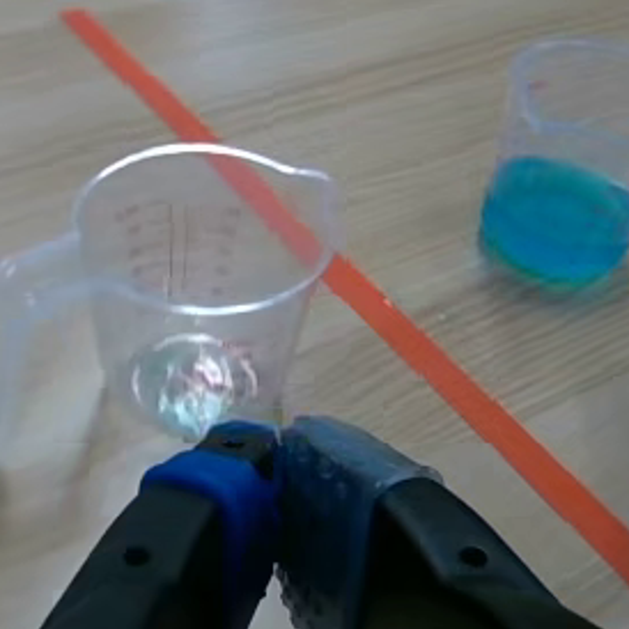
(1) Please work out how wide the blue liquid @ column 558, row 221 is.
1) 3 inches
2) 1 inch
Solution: 1
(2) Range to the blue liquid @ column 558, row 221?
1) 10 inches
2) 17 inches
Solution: 2
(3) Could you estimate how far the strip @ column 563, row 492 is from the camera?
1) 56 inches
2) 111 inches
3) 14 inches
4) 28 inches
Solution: 3
